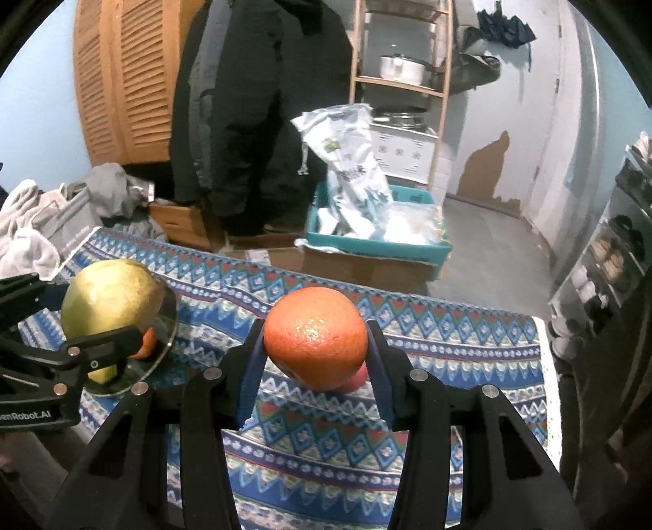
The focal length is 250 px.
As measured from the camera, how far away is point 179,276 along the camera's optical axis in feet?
1.44

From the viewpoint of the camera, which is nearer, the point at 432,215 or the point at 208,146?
the point at 432,215

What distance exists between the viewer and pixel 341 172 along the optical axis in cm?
55.9

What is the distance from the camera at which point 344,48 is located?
638 mm

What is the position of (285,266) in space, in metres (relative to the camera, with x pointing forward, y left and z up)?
(0.824, 0.098, -0.009)

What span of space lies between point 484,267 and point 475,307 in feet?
2.83

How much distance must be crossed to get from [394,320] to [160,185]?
1.13 m

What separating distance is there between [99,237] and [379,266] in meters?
0.78

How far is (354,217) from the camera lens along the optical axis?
61.7 cm

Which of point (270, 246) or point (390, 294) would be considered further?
point (270, 246)

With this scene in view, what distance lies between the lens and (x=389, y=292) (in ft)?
1.31

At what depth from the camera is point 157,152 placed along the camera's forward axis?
734 mm

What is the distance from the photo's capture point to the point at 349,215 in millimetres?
616

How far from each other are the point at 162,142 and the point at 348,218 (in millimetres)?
712

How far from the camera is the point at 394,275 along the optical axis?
613 mm

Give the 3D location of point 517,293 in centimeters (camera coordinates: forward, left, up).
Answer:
(91.0, -96.8, -14.4)

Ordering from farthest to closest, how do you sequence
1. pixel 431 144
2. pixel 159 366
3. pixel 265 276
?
pixel 431 144
pixel 265 276
pixel 159 366
